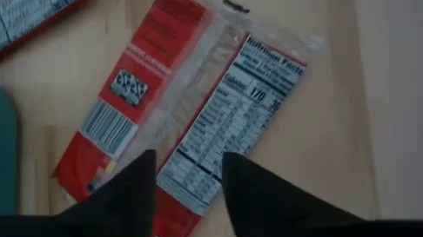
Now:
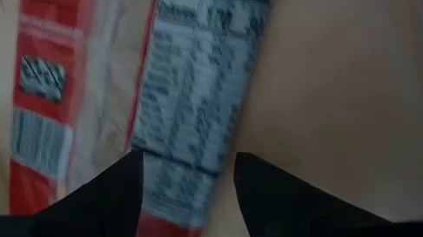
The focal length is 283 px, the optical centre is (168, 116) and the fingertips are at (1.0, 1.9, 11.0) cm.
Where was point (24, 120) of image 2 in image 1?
[103, 110]
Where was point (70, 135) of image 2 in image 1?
[134, 131]
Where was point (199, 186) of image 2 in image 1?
[211, 188]
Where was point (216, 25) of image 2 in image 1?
[254, 98]
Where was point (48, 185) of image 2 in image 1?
[102, 160]
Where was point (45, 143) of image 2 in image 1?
[113, 131]
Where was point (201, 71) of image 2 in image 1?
[236, 119]
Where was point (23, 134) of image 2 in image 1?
[97, 120]
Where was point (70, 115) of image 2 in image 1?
[141, 117]
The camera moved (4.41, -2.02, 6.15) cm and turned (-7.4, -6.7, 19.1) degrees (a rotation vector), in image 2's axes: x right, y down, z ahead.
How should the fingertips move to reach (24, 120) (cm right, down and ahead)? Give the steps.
In image 1: (103, 110)
Lens distortion: small
Without the rotation = (103, 110) rotated by (7.4, 6.7, -19.1) degrees = (132, 90)
Parallax in x = 132 - 24 = 108 px
Pixels from centre = 132 - 168 = -36 px
Depth = (focal length × move right - pixels from centre × move ahead) / parallax = (283 × 4.41 - (-36) × 6.15) / 108 = (1248.03 - (-221.4)) / 108 = 1469.43 / 108 = 13.6 cm
Right of the camera = (x - centre x) × depth / focal length = (24 - 168) × 13.6 / 283 = -6.9 cm
Down from the camera = (y - centre y) × depth / focal length = (120 - 116) × 13.6 / 283 = 0.2 cm
Offset = (right, down, depth) - fingertips = (-6.9, 0.2, 13.6) - (1.0, 1.9, 11.0) = (-7.9, -1.7, 2.6) cm
Between the fingers? no
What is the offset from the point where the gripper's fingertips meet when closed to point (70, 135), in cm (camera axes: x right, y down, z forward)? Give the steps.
In image 1: (134, 131)
Lens distortion: small
Without the rotation = (134, 131) rotated by (7.4, 6.7, -19.1) degrees = (167, 100)
Parallax in x = 167 - 70 = 97 px
Pixels from centre = 167 - 168 = -1 px
Depth = (focal length × move right - pixels from centre × move ahead) / parallax = (283 × 4.41 - (-1) × 6.15) / 97 = (1248.03 - (-6.15)) / 97 = 1254.18 / 97 = 12.9 cm
Right of the camera = (x - centre x) × depth / focal length = (70 - 168) × 12.9 / 283 = -4.5 cm
Down from the camera = (y - centre y) × depth / focal length = (135 - 116) × 12.9 / 283 = 0.9 cm
Offset = (right, down, depth) - fingertips = (-4.5, 0.9, 12.9) - (1.0, 1.9, 11.0) = (-5.5, -1.0, 1.9) cm
Between the fingers? no
